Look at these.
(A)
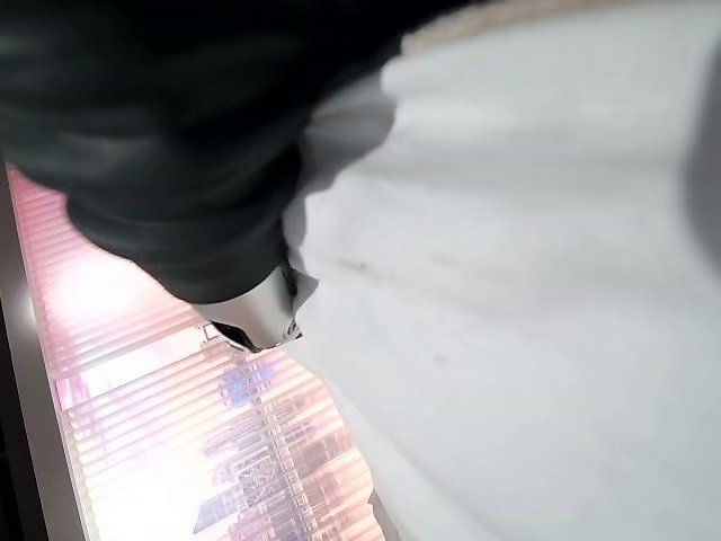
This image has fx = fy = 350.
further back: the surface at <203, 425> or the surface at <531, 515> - The surface at <203, 425>
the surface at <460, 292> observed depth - 73 millimetres
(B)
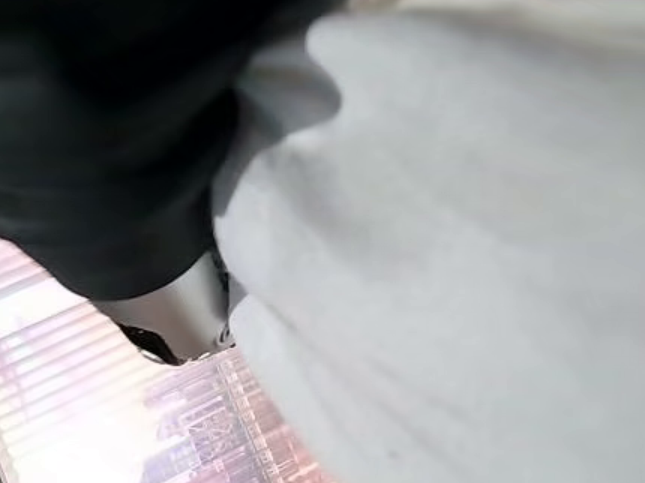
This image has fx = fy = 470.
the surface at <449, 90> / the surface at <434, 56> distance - 5 millimetres
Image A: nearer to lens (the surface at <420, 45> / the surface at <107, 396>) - The surface at <420, 45>
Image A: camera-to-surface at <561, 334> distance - 62 millimetres
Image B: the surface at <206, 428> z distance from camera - 1323 millimetres
